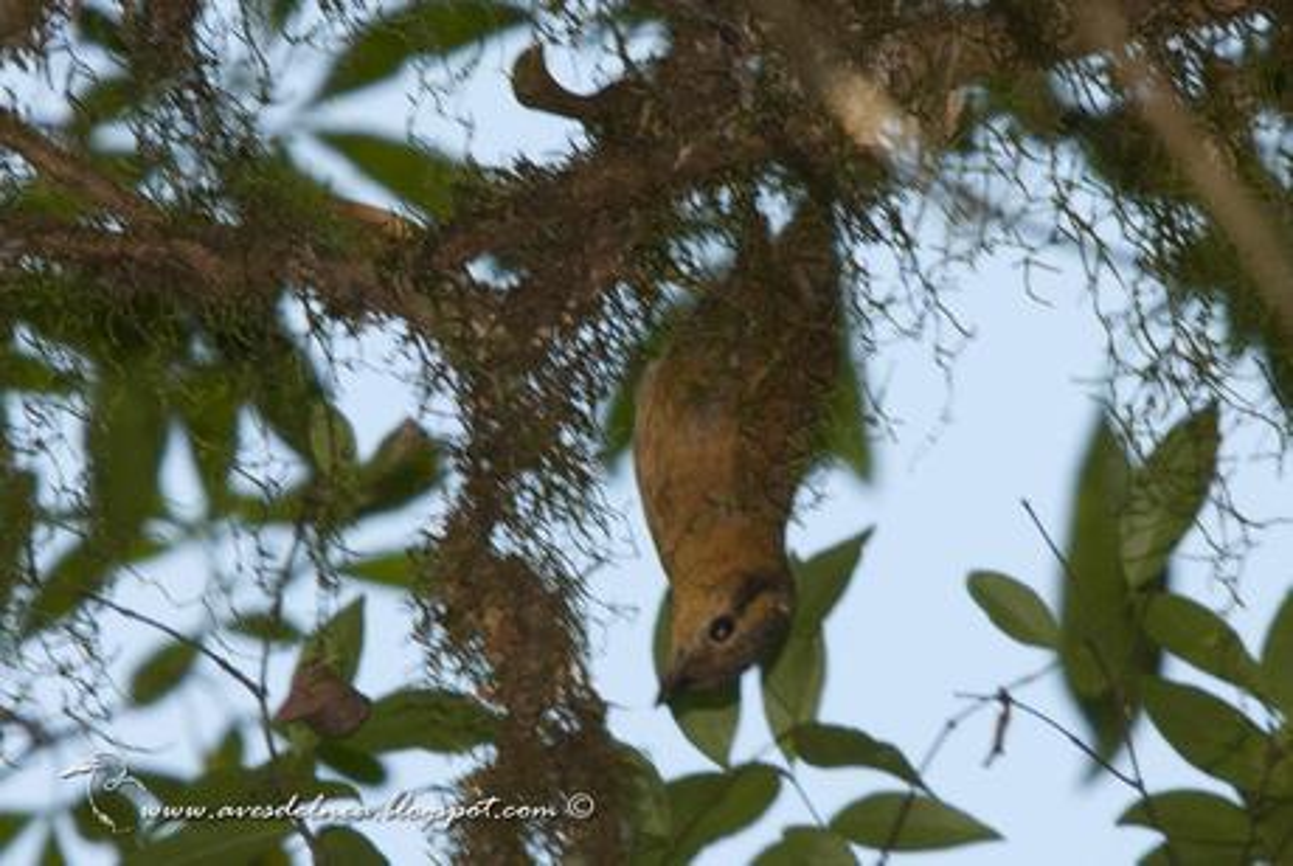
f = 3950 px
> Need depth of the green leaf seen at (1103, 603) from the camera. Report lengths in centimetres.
93 centimetres.
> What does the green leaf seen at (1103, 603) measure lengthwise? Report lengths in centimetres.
8 centimetres.
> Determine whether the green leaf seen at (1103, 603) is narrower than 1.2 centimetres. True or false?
False.
